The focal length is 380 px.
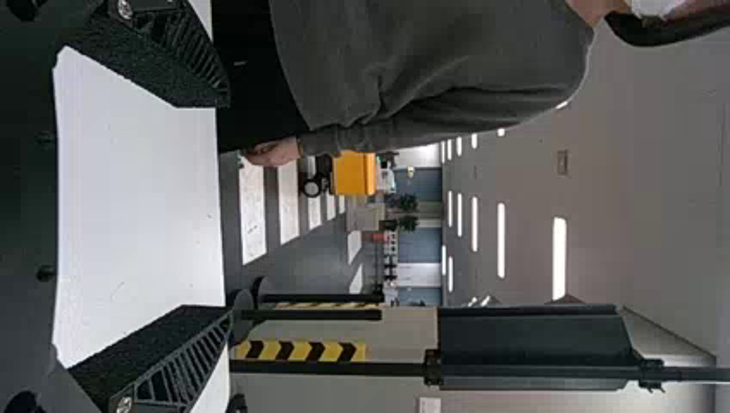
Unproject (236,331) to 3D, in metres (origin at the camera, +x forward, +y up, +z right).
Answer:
(2.195, -0.746, -0.790)

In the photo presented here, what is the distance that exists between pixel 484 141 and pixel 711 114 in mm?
5576

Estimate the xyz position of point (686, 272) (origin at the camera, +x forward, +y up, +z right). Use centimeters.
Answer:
(220.1, -40.4, 187.2)

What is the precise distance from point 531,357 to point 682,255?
1.527m

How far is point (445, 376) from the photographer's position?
4.472ft

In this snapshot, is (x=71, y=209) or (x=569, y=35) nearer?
(x=71, y=209)

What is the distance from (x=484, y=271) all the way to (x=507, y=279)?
1565 millimetres

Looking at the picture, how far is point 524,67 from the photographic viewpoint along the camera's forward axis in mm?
658

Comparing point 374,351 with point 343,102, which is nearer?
point 343,102

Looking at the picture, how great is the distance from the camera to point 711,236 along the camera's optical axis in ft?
6.655

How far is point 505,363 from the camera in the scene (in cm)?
142.0

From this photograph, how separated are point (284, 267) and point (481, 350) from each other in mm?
2120

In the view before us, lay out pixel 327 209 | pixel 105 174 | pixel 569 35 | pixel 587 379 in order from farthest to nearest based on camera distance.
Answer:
pixel 327 209, pixel 587 379, pixel 569 35, pixel 105 174

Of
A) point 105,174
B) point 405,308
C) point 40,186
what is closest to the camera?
point 40,186

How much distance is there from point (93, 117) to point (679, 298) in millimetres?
2930

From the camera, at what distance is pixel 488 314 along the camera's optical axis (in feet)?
4.935

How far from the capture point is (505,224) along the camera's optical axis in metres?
6.021

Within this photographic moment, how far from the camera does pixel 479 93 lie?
0.719 m

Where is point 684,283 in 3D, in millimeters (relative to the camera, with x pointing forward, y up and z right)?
(2220, -469, 1878)

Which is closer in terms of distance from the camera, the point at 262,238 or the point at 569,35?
the point at 569,35

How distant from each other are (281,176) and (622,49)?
286.4cm

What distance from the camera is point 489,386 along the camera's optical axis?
148.9cm

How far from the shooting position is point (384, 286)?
10768 mm
